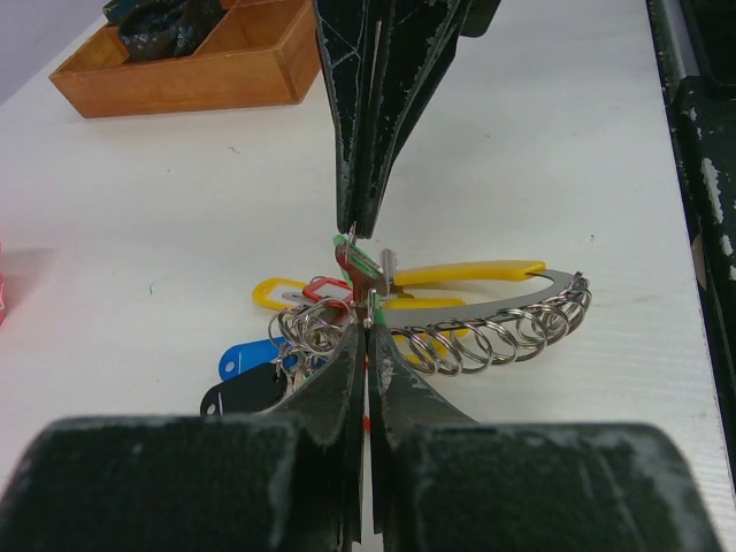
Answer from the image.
- Give me the range from the camera to point [182, 370].
A) 47.5cm
B) 24.4cm
C) 6.5cm
D) 12.6cm
- B
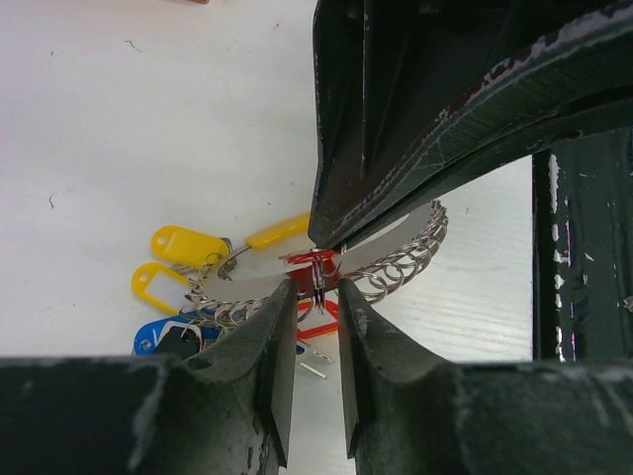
- Give me the range from the camera to the blue tag near [146, 335].
A) 20.8cm
B) 30.4cm
C) 44.3cm
- A
